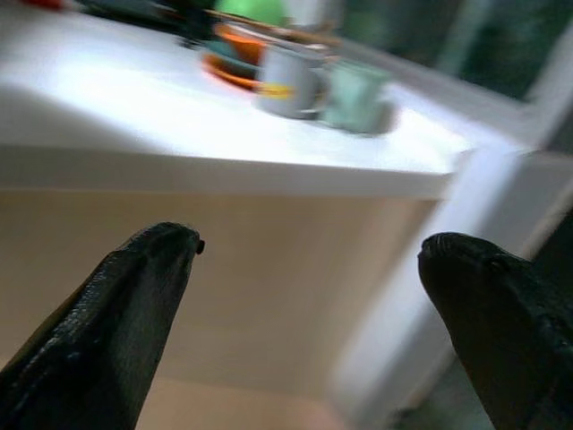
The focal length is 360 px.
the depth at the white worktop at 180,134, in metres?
0.315 m
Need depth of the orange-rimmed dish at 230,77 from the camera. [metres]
0.505 m
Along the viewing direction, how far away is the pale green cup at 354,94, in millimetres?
429 mm
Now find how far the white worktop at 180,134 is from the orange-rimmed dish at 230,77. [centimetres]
22.6 cm
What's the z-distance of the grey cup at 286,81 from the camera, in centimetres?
42.5 cm
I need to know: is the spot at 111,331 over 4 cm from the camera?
yes
